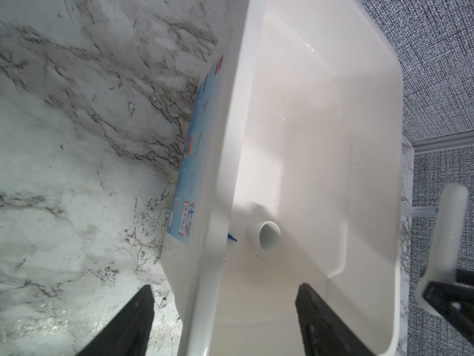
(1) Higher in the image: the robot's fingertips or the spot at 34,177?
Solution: the spot at 34,177
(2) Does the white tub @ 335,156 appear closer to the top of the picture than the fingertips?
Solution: yes
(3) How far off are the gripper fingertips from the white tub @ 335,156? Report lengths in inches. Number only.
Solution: 11.3
